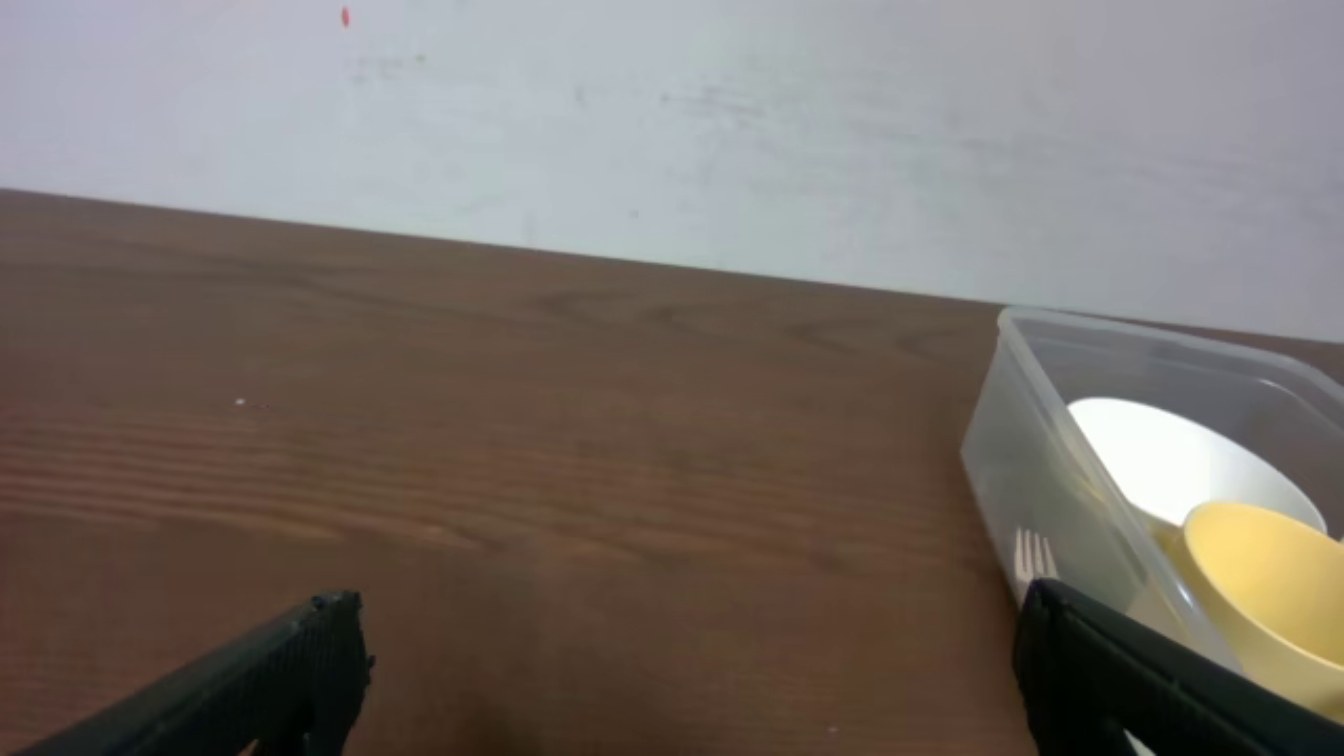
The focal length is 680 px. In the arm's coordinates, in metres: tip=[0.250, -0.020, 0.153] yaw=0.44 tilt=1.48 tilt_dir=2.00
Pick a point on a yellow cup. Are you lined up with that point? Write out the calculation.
Yellow cup: pixel (1256, 563)
Going straight down, the gripper lands: below the picture
Gap right in the picture ≈ 0.246 m
Gap up in the picture ≈ 0.126 m
Picture right, in the arm's axes = (cos(yaw), sin(yaw)) = (cos(0.44), sin(0.44)) = (0.905, 0.426)
Picture up, in the arm's axes = (-sin(yaw), cos(yaw)) = (-0.426, 0.905)
Move = gap right · picture right + gap up · picture up = 0.246 · (0.905, 0.426) + 0.126 · (-0.426, 0.905) = (0.169, 0.219) m
New position = tip + move = (0.250, -0.020) + (0.169, 0.219) = (0.419, 0.199) m
Distance to move = √(0.169² + 0.219²) = 0.277 m
Lined up (within 0.02 m)? 0.277 ≥ 0.02, so no
